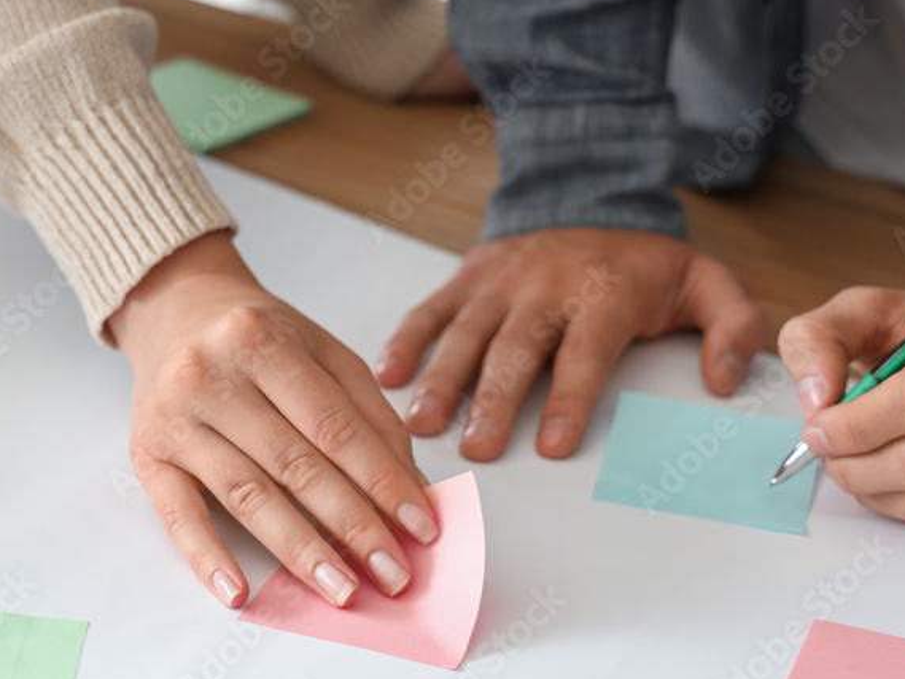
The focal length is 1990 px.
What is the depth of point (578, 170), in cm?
80.2
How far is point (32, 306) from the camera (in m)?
0.757
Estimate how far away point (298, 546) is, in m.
0.629
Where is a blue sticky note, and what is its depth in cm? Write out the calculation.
Pixel: (703, 463)
Edge pixels: (608, 442), (811, 488)
Apparent span = √((811 − 608)² + (488 − 442)²) = 208 px
Physical span ≈ 7.2 cm
Distance from the camera = focal length × physical span / apparent span = 1990 × 7.2 / 208 = 68.9 cm
